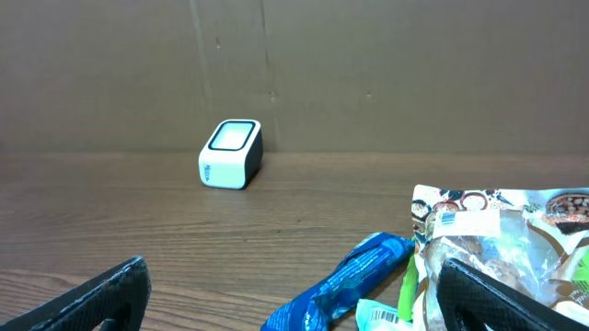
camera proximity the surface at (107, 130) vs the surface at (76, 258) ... surface at (76, 258)
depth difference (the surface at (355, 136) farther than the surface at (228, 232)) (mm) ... 200
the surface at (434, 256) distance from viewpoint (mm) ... 238
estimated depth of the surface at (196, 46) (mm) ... 606
